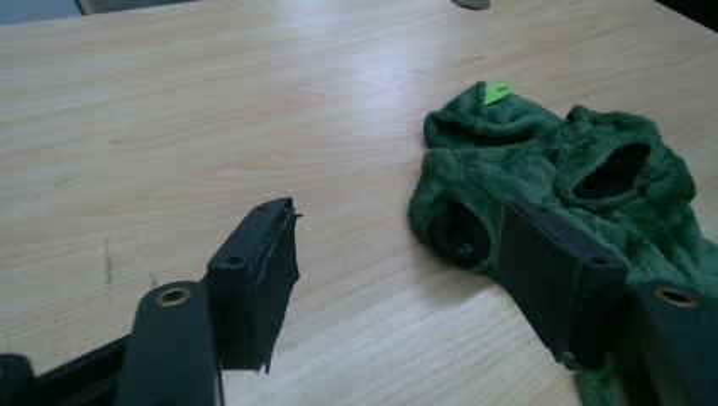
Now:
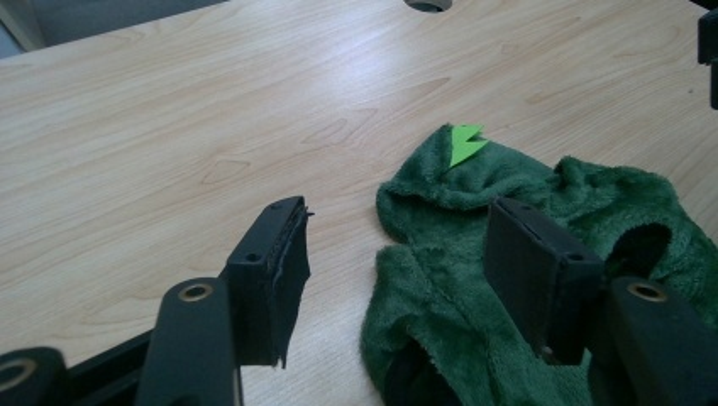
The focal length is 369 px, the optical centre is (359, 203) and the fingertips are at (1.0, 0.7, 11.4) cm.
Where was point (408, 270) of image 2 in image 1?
[448, 164]
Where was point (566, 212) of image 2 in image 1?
[572, 139]
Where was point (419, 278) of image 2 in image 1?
[456, 169]
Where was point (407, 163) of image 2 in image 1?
[449, 103]
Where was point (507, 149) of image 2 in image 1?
[529, 101]
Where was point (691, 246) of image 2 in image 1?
[665, 159]
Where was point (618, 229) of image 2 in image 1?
[611, 146]
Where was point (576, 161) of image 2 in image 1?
[584, 108]
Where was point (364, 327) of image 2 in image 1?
[412, 201]
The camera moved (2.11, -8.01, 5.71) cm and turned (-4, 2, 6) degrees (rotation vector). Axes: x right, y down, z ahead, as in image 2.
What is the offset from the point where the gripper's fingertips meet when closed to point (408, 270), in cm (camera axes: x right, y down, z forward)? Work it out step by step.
In image 1: (448, 164)
Lens distortion: small
With the camera's turn undone = (448, 164) rotated by (4, -2, -6) degrees = (429, 130)
Shift in y = 130 - 270 = -140 px
Pixels from centre = 130 - 203 = -73 px
Depth = (focal length * move down - pixels from centre * move ahead) / shift = (369 * (-8.01) - (-73) * 5.71) / (-140) = (-2955.69 - (-416.83)) / (-140) = -2538.86 / (-140) = 18.1 cm
Right of the camera = (x - centre x) * depth / focal length = (408 - 359) * 18.1 / 369 = 2.4 cm
Down from the camera = (y - centre y) * depth / focal length = (270 - 203) * 18.1 / 369 = 3.3 cm
From the fingertips = (right, down, depth) - fingertips = (2.4, 3.3, 18.1) - (1.0, 0.7, 11.4) = (1.4, 2.6, 6.7) cm
Would closing now pinch that exact spot? no
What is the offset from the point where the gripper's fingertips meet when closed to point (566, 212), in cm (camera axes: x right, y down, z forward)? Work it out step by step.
In image 1: (572, 139)
Lens distortion: small
With the camera's turn undone = (572, 139) rotated by (4, -2, -6) degrees = (549, 92)
Shift in y = 92 - 212 = -120 px
Pixels from centre = 92 - 203 = -111 px
Depth = (focal length * move down - pixels from centre * move ahead) / shift = (369 * (-8.01) - (-111) * 5.71) / (-120) = (-2955.69 - (-633.81)) / (-120) = -2321.88 / (-120) = 19.3 cm
Right of the camera = (x - centre x) * depth / focal length = (566 - 359) * 19.3 / 369 = 10.8 cm
Down from the camera = (y - centre y) * depth / focal length = (212 - 203) * 19.3 / 369 = 0.5 cm
From the fingertips = (right, down, depth) - fingertips = (10.8, 0.5, 19.3) - (1.0, 0.7, 11.4) = (9.8, -0.2, 7.9) cm
Would closing now pinch that exact spot? no
